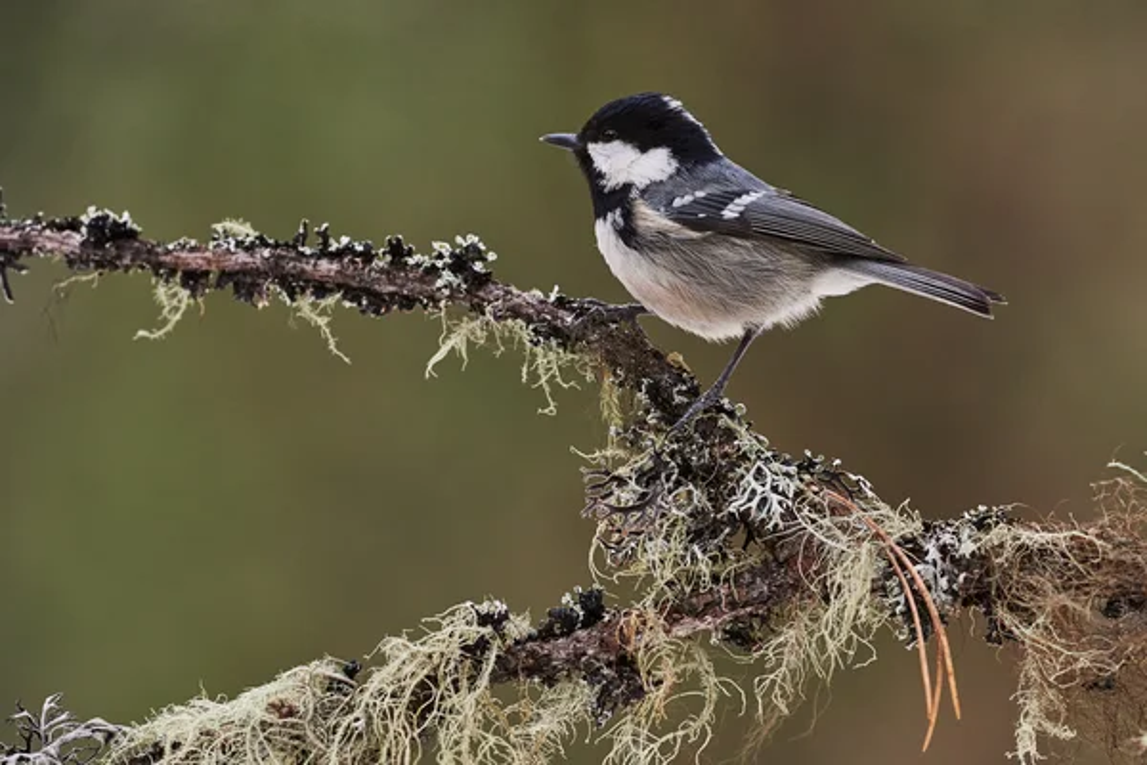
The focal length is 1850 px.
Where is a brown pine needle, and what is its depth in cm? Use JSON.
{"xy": [933, 618], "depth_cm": 33.7}
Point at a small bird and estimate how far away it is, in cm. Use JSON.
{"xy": [725, 232], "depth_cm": 45.2}
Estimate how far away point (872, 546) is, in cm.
34.3
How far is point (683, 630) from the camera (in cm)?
34.9
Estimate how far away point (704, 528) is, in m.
0.358
